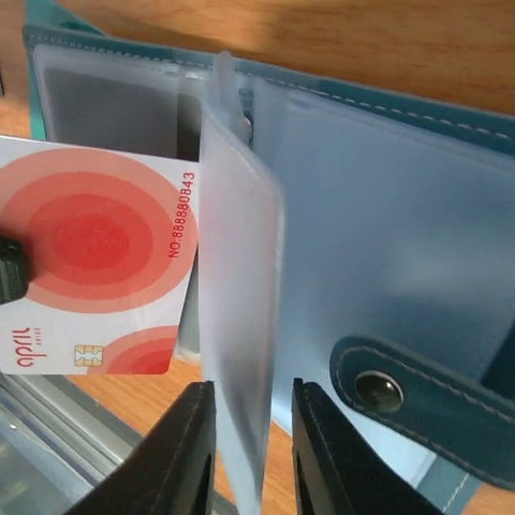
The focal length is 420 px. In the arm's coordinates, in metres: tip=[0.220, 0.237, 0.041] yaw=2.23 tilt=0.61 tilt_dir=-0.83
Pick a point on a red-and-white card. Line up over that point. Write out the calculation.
Red-and-white card: pixel (94, 256)
Where the gripper would land: (253, 403)
Offset right in the image ≈ -0.050 m
Offset up in the image ≈ 0.021 m
Image right, in the arm's axes = (cos(yaw), sin(yaw)) = (cos(2.23), sin(2.23)) = (-0.612, 0.790)
Image up, in the arm's axes = (-sin(yaw), cos(yaw)) = (-0.790, -0.612)
Move = offset right × image right + offset up × image up = -0.050 × (-0.612, 0.790) + 0.021 × (-0.790, -0.612) = (0.014, -0.052) m
New position = tip + move = (0.220, 0.237) + (0.014, -0.052) = (0.234, 0.185) m
Length of the move = √(0.014² + (-0.052)²) = 0.054 m
Lined up before moving (within 0.02 m)? 0.054 ≥ 0.02, so no
